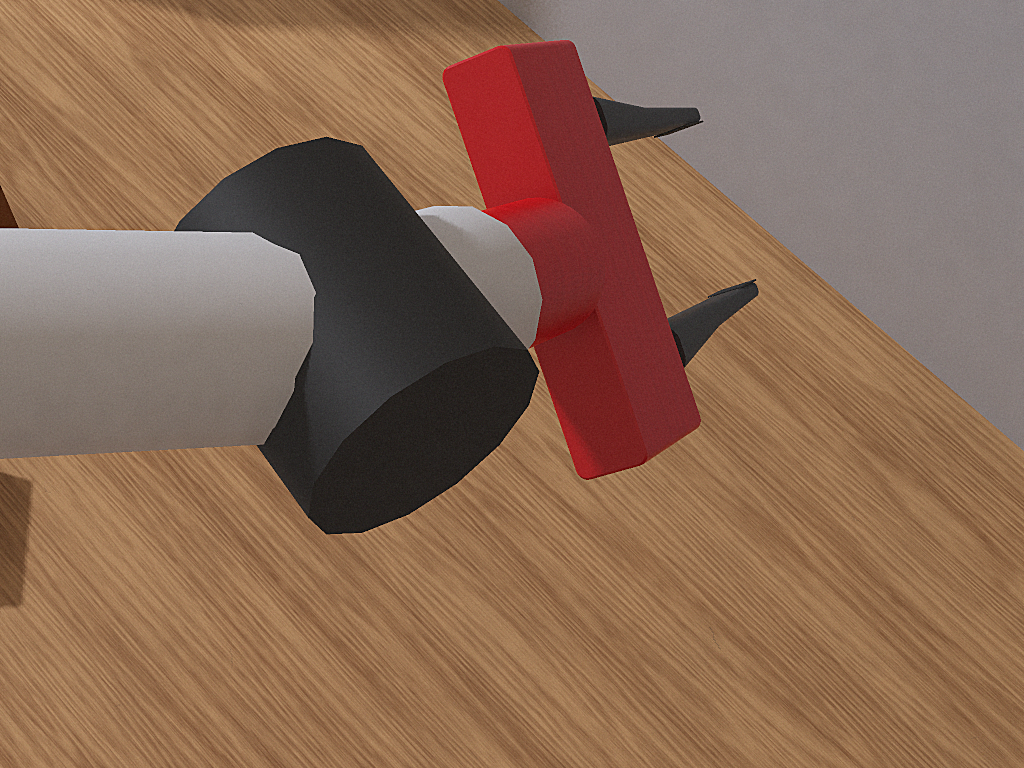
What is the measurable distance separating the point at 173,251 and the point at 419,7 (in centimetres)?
74.1

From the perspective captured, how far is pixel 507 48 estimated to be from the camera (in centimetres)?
63.3

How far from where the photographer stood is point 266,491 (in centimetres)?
103.2

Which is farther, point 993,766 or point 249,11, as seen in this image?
point 249,11

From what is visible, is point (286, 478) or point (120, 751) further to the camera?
point (120, 751)

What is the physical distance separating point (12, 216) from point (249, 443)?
0.596 meters

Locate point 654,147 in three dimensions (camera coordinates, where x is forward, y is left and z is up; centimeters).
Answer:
(113.5, -8.4, 13.9)

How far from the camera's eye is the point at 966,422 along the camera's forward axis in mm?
1048

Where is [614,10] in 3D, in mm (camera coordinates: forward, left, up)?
(1082, -58, 210)

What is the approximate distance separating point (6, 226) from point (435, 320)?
621 millimetres

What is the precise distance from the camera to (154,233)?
18.83 inches

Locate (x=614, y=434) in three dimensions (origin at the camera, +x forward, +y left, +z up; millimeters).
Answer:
(644, -34, -17)

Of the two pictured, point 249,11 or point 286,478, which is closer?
point 286,478

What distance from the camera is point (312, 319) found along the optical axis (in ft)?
1.588

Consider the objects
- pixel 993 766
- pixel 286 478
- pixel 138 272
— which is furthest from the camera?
pixel 993 766

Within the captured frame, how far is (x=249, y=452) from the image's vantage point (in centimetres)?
104.3

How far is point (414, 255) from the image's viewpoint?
0.498 metres

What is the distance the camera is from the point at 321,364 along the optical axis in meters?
0.481

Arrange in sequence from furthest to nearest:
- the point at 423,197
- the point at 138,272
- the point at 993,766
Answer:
1. the point at 423,197
2. the point at 993,766
3. the point at 138,272

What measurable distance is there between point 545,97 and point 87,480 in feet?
1.575

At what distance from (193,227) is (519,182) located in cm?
16.4

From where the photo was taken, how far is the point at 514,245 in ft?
1.860

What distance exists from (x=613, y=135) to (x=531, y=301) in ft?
0.503
